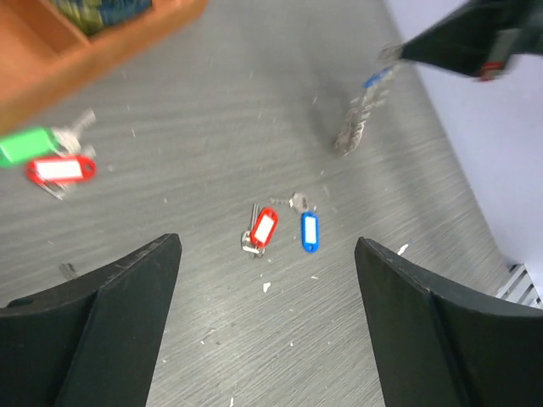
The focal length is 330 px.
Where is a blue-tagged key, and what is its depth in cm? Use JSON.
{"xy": [310, 220], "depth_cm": 39.2}
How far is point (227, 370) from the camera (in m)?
0.295
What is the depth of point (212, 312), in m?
0.303
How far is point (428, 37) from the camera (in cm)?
33.8
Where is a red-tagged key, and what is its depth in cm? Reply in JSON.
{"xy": [260, 235], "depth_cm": 35.2}
